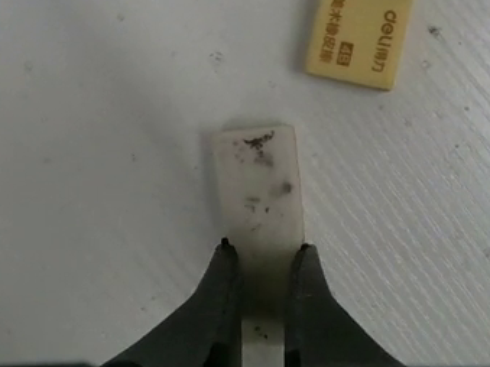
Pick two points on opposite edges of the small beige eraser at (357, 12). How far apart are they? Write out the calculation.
True size ≈ 2.1 cm
Opposite edges: (319, 4), (407, 23)
Size in pixels = √((407 - 319)² + (23 - 4)²) = 90 px
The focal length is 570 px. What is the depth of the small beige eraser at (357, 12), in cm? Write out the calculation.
Distance = focal length × true size / size in pixels = 570 × 2.1 / 90 = 13.3 cm
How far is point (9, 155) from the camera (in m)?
0.155
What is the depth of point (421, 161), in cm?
14.8
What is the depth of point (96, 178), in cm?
15.4
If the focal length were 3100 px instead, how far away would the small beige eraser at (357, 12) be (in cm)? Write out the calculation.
Distance = focal length × true size / size in pixels = 3100 × 2.1 / 90 = 72.3 cm
